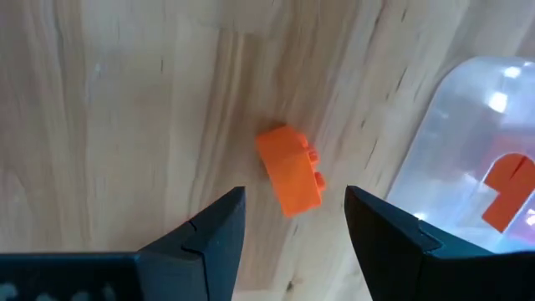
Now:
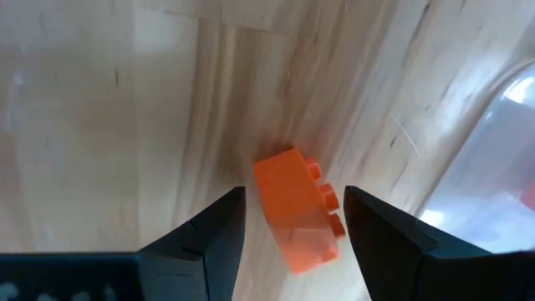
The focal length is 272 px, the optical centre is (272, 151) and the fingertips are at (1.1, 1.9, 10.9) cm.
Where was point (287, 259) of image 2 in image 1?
[281, 201]
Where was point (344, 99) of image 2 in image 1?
[322, 88]
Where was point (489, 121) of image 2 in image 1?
[437, 109]
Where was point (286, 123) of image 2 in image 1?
[280, 105]
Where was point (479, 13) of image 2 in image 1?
[416, 24]
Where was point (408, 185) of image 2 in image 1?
[379, 162]
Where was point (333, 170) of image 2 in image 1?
[317, 144]
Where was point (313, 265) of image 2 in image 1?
[303, 208]
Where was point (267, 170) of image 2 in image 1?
[267, 142]
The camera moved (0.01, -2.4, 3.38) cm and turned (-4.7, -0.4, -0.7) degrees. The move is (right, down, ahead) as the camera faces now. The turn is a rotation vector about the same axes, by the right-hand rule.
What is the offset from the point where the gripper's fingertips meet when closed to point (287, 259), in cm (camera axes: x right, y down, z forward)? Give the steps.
Match in image 1: (281, 201)
Lens distortion: small
Without the rotation = (281, 201) rotated by (4.7, 0.4, 0.7) degrees = (282, 178)
Shift in y = 178 - 259 = -81 px
Pixels from centre = 178 - 151 = 27 px
Depth = (focal length · move down - pixels from centre · move ahead) / shift = (272 · (-2.4) - 27 · 3.38) / (-81) = (-652.8 - 91.26) / (-81) = -744.06 / (-81) = 9.2 cm
Right of the camera = (x - centre x) · depth / focal length = (287 - 272) · 9.2 / 272 = 0.5 cm
Down from the camera = (y - centre y) · depth / focal length = (259 - 151) · 9.2 / 272 = 3.7 cm
From the fingertips = (right, down, depth) - fingertips = (0.5, 3.7, 9.2) - (1.1, 1.9, 10.9) = (-0.6, 1.8, -1.7) cm
Between the fingers? maybe
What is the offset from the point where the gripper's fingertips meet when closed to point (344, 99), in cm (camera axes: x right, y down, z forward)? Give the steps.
Match in image 1: (322, 88)
Lens distortion: small
Without the rotation = (322, 88) rotated by (4.7, 0.4, 0.7) degrees = (326, 65)
Shift in y = 65 - 99 = -34 px
Pixels from centre = 65 - 151 = -86 px
Depth = (focal length · move down - pixels from centre · move ahead) / shift = (272 · (-2.4) - (-86) · 3.38) / (-34) = (-652.8 - (-290.68)) / (-34) = -362.12 / (-34) = 10.7 cm
Right of the camera = (x - centre x) · depth / focal length = (344 - 272) · 10.7 / 272 = 2.8 cm
Down from the camera = (y - centre y) · depth / focal length = (99 - 151) · 10.7 / 272 = -2.0 cm
From the fingertips = (right, down, depth) - fingertips = (2.8, -2.0, 10.7) - (1.1, 1.9, 10.9) = (1.7, -3.9, -0.2) cm
Between the fingers? no
